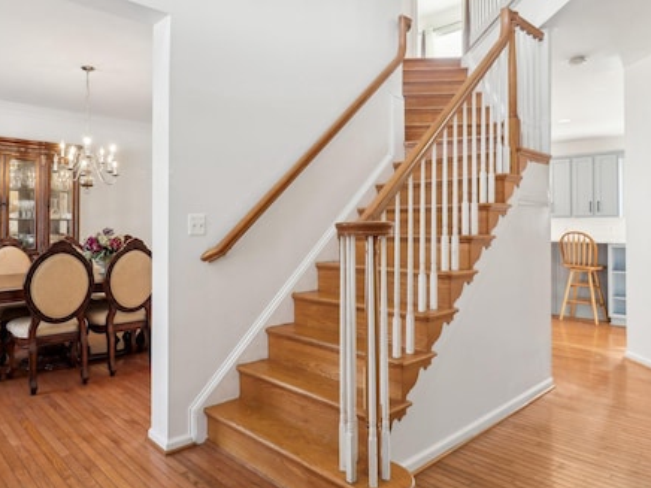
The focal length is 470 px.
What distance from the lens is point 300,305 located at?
2886mm

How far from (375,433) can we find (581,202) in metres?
6.62

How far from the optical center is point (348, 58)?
11.1 feet

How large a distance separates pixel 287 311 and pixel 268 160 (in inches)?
37.3

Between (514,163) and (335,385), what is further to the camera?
(514,163)

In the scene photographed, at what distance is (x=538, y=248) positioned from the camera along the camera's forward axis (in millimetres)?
3375

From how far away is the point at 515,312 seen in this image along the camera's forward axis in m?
3.11

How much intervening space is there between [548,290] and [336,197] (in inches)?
64.8

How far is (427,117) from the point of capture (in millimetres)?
4272

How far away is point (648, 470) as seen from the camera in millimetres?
2469

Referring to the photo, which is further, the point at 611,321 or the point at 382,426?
the point at 611,321

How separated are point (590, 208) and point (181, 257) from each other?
6655 mm

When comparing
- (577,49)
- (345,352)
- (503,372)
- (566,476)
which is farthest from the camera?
(577,49)

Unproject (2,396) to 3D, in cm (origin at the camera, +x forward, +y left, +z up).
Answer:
(315, 227, -107)

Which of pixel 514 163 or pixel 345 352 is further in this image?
pixel 514 163

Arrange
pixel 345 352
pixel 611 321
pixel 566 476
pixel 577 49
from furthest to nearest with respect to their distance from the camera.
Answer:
pixel 611 321 > pixel 577 49 > pixel 566 476 > pixel 345 352

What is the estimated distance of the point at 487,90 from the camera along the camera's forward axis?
3194 millimetres

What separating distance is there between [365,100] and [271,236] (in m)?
1.26

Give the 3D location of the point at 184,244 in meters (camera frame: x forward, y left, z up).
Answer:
(2.45, 0.76, 0.00)

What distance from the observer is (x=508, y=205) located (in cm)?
292

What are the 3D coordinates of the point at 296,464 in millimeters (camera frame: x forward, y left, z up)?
(2071, 133, -949)

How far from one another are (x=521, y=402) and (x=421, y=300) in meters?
1.38

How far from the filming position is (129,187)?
253 inches
